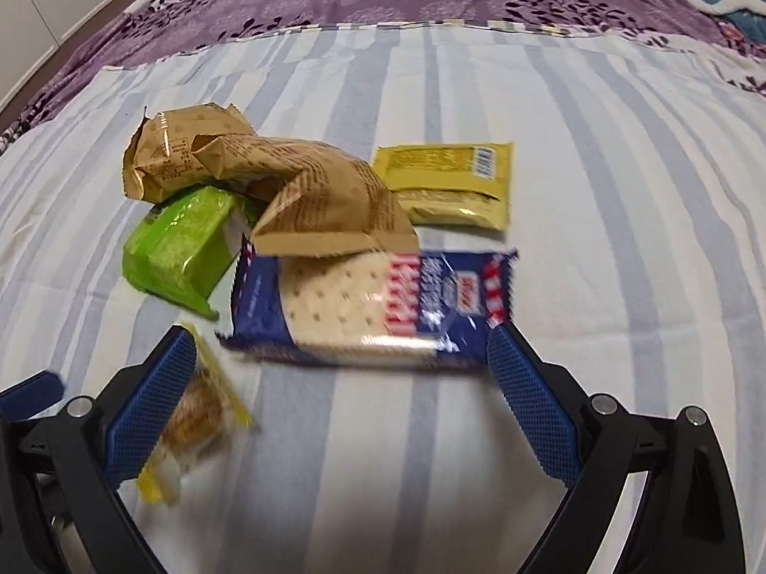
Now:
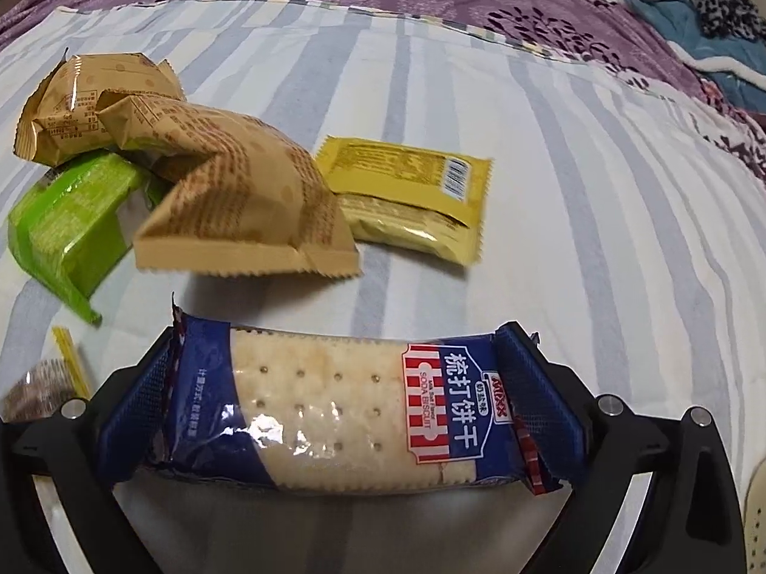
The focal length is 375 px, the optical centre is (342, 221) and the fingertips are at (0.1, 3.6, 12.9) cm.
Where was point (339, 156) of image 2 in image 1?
[390, 161]
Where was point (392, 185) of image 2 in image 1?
[435, 177]
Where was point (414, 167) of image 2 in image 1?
[450, 160]
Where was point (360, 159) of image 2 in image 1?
[407, 161]
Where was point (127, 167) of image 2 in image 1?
[223, 194]
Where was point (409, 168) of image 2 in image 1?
[446, 162]
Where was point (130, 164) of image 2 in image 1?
[225, 192]
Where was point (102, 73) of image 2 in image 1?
[187, 123]
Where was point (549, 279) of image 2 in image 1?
[573, 230]
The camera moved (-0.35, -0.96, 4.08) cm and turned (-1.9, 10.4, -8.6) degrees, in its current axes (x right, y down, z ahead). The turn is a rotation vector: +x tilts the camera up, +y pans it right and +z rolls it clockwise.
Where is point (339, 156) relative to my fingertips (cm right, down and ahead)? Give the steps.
Same point in image 1: (390, 161)
Lens distortion: small
Without the rotation = (390, 161) rotated by (1.9, -10.4, 8.6) degrees = (331, 152)
Shift in x = 331 - 339 = -8 px, too small to triangulate
Depth by eye ≈ 16.4 cm
Right of the camera = (x - centre x) · depth / focal length = (339 - 342) · 16.4 / 375 = -0.1 cm
Down from the camera = (y - centre y) · depth / focal length = (156 - 221) · 16.4 / 375 = -2.8 cm
Offset = (right, down, depth) - fingertips = (-0.1, -2.8, 16.4) - (0.1, 3.6, 12.9) = (-0.2, -6.4, 3.5) cm
Between the fingers? no
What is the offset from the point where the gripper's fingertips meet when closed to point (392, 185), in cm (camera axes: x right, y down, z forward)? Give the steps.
Same point in image 1: (435, 177)
Lens distortion: too large to triangulate
Depth by eye ≈ 14.7 cm
Right of the camera = (x - centre x) · depth / focal length = (392 - 342) · 14.7 / 375 = 2.0 cm
Down from the camera = (y - centre y) · depth / focal length = (185 - 221) · 14.7 / 375 = -1.4 cm
Offset = (right, down, depth) - fingertips = (2.0, -1.4, 14.7) - (0.1, 3.6, 12.9) = (1.9, -5.0, 1.8) cm
Between the fingers? no
